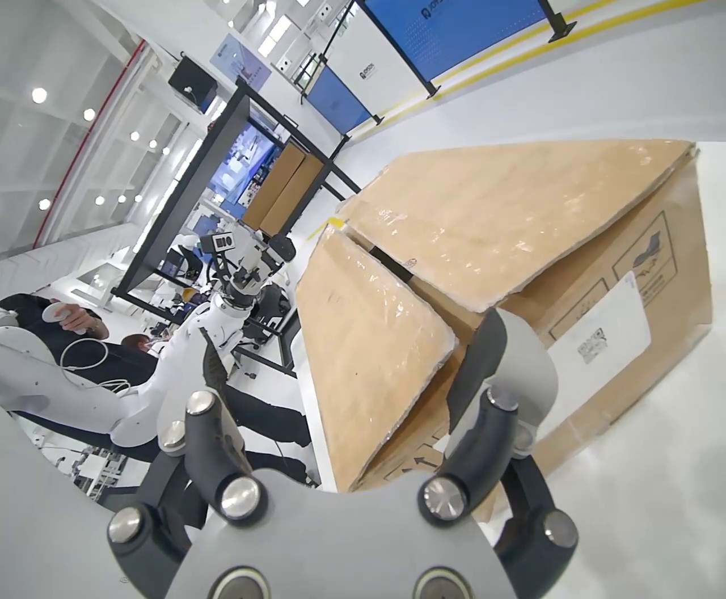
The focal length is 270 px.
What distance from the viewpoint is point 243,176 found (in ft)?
12.378

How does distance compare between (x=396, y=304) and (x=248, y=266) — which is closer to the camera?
(x=396, y=304)

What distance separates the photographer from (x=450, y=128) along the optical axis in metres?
2.083

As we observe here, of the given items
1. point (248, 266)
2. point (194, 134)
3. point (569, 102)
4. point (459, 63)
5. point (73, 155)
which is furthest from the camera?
point (194, 134)

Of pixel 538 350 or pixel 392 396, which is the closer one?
pixel 538 350

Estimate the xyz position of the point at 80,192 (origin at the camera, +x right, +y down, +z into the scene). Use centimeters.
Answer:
(-441.9, -170.2, 403.1)

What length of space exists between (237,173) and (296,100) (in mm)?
1346

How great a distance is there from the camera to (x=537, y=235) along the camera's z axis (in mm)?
135

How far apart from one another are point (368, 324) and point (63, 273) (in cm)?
570.1

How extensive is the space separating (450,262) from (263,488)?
141 millimetres

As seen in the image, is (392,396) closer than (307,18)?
Yes

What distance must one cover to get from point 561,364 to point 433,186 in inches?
6.68

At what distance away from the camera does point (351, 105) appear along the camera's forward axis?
3673 mm

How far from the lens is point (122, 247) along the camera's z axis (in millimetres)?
4677

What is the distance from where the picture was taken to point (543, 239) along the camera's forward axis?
131 mm

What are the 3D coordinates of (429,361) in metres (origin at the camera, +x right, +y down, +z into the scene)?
(0.035, 0.032, 0.137)

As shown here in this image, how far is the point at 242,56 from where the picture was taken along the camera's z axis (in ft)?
10.491

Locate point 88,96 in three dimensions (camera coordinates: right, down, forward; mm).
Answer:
(-3938, -2952, 3544)

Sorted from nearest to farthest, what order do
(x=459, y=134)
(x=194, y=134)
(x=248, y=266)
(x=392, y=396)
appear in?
(x=392, y=396) → (x=248, y=266) → (x=459, y=134) → (x=194, y=134)

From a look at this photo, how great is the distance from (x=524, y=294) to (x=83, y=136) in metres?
6.218

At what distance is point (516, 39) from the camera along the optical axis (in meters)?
1.900

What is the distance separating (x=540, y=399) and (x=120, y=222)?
6783 mm

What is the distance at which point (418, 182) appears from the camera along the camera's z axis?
0.267 metres
